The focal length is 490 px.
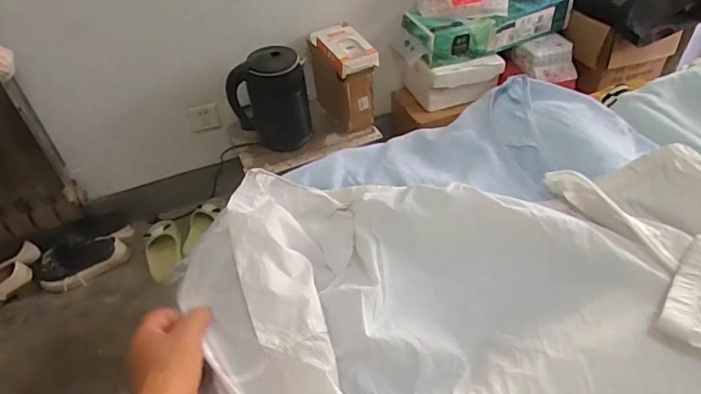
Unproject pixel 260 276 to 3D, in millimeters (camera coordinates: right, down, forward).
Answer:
(-78, 69, 425)

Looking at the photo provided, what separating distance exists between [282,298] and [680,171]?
372 millimetres

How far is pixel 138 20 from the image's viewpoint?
1.31 m

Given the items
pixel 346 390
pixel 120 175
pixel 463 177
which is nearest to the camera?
pixel 346 390

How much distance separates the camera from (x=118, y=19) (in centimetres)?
129.5

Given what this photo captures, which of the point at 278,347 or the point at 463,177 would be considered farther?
the point at 463,177

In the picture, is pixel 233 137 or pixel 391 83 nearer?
pixel 233 137

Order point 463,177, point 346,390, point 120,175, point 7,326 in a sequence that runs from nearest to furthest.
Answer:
point 346,390 → point 463,177 → point 7,326 → point 120,175

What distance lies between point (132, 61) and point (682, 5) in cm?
154.6

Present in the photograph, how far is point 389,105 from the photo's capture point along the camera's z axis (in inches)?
66.38

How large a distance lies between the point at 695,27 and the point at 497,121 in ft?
4.57

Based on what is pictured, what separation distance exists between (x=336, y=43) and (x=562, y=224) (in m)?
1.00

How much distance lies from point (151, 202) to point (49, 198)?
11.34 inches

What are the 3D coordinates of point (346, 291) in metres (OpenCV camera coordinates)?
(-0.003, 0.079, 0.411)

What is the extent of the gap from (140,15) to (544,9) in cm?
116.7

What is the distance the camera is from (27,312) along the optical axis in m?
1.32

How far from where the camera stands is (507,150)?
0.56 metres

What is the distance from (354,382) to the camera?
0.38 m

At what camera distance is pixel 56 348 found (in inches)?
52.34

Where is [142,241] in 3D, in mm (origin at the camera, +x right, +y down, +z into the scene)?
(-622, 134, 1463)

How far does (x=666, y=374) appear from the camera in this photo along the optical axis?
0.33 meters

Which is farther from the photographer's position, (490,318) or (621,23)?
(621,23)

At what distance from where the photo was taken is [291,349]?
0.38 metres
